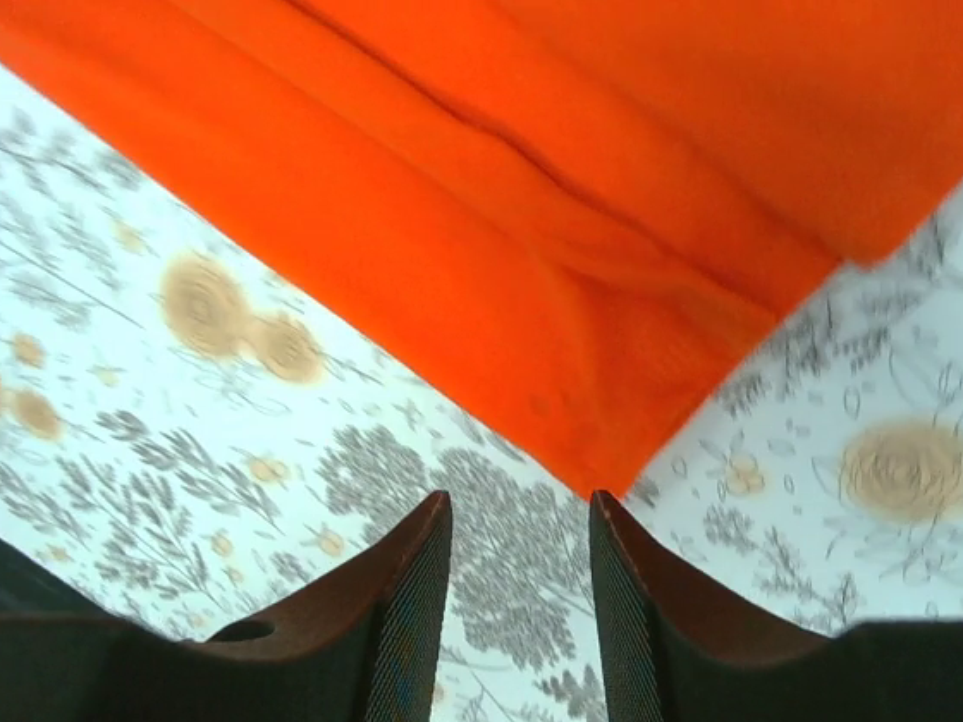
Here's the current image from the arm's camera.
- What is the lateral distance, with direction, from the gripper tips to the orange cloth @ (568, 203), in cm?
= right 1.5
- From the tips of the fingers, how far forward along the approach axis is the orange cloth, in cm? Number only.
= 11.3
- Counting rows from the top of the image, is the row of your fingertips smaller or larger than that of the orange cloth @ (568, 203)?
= larger
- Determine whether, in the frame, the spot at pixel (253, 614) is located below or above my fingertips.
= below
